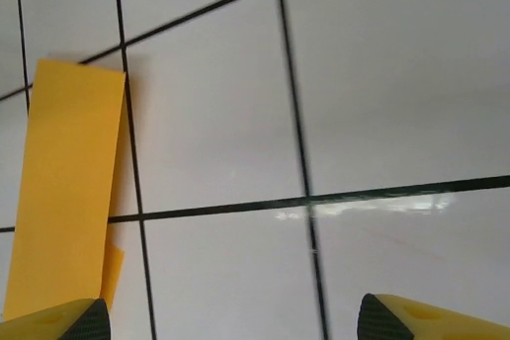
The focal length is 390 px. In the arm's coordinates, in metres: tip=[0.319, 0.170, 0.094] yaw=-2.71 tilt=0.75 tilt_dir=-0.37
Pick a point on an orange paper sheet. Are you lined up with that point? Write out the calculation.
Orange paper sheet: pixel (57, 262)
Spot straight below the gripper: (339, 262)
Offset right in the image ≈ -0.175 m
Offset up in the image ≈ -0.013 m
Image right, in the arm's axes = (cos(yaw), sin(yaw)) = (cos(-2.71), sin(-2.71)) = (-0.908, -0.418)
Image up, in the arm's axes = (-sin(yaw), cos(yaw)) = (0.418, -0.908)
Move = offset right * image right + offset up * image up = -0.175 * (-0.908, -0.418) + (-0.013) * (0.418, -0.908) = (0.153, 0.085) m
Goal = tip + move = (0.319, 0.170) + (0.153, 0.085) = (0.472, 0.255) m
Distance to move = sqrt(0.153^2 + 0.085^2) = 0.175 m
Lined up (within 0.02 m)? 0.175 >= 0.02, so no
